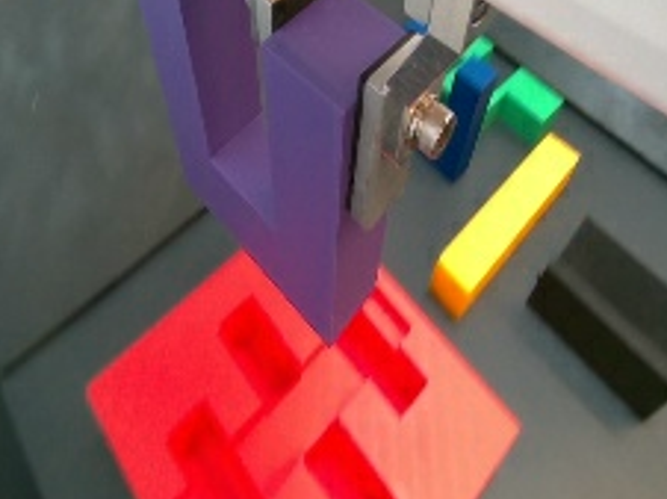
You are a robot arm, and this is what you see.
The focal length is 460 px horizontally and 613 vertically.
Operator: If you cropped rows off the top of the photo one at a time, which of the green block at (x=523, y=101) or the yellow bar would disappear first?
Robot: the green block
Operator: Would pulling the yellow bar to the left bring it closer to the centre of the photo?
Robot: yes
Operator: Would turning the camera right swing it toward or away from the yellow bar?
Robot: toward
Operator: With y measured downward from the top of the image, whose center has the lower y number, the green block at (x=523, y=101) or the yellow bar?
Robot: the green block
